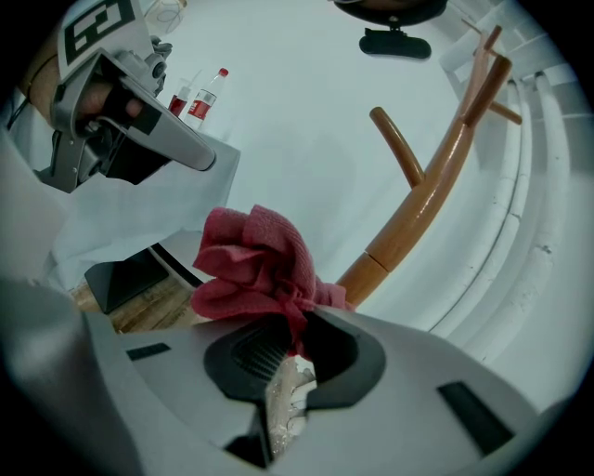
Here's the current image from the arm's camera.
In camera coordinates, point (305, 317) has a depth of 9.3 centimeters.
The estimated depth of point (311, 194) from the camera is 49.5 centimeters.
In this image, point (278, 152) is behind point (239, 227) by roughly 36.2 centimeters.
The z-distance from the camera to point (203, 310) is 8.7 centimeters.
